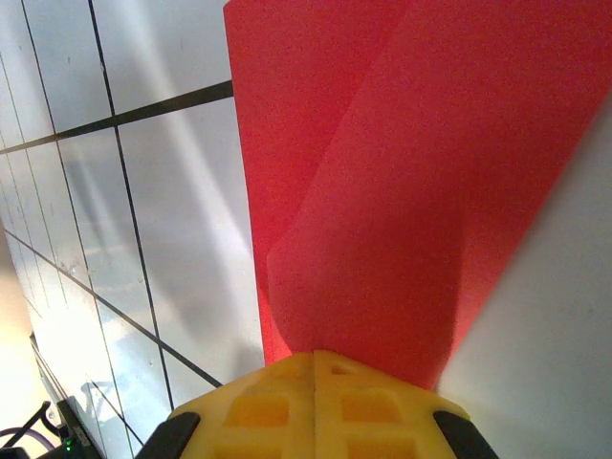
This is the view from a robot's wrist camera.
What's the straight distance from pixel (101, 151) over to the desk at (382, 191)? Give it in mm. 152 mm
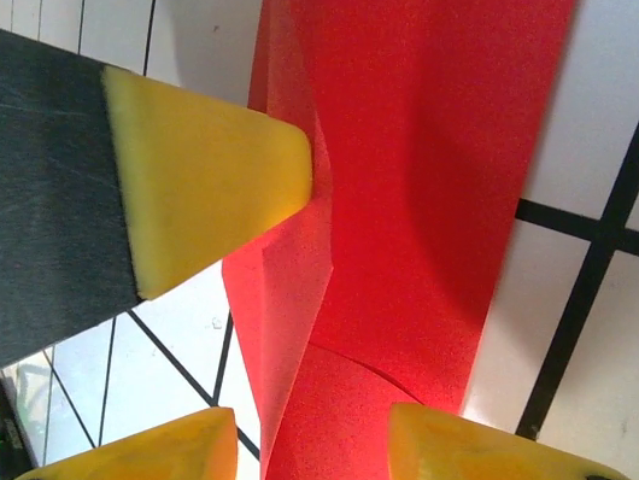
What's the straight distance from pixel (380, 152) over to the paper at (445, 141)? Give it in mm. 18 mm
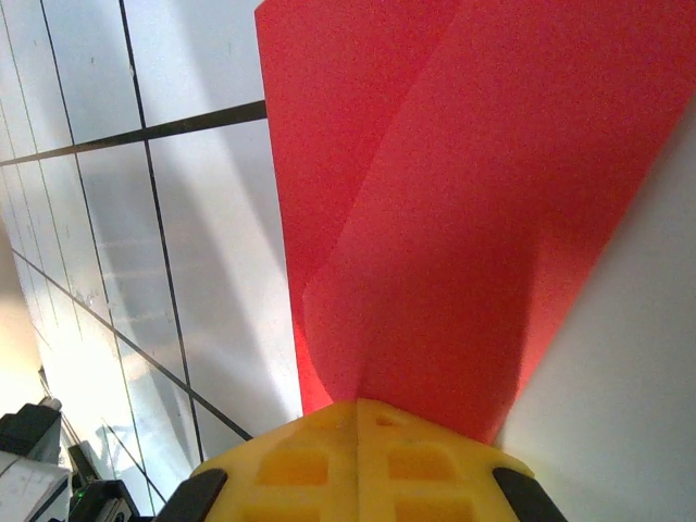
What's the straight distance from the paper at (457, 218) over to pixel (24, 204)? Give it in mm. 442 mm
